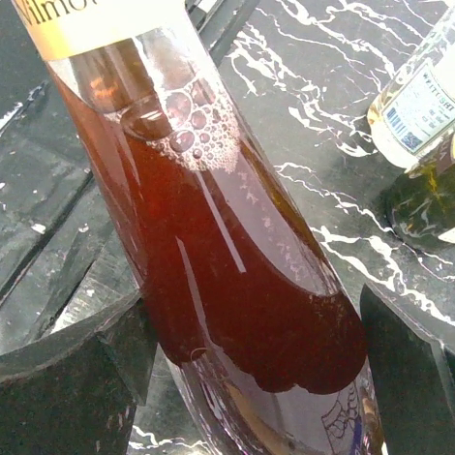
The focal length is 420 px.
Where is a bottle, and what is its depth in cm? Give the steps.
Pixel: (254, 315)
Edges: (130, 260), (287, 193)
Apparent size = sqrt((287 - 130)^2 + (260 - 193)^2) = 171 px
Actual size ≈ 4.2 cm
Distance from the camera = focal length * actual size / apparent size = 420 * 4.2 / 171 = 10.3 cm
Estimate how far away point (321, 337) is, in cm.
11.8
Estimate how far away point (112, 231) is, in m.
0.28
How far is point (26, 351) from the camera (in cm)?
8.6
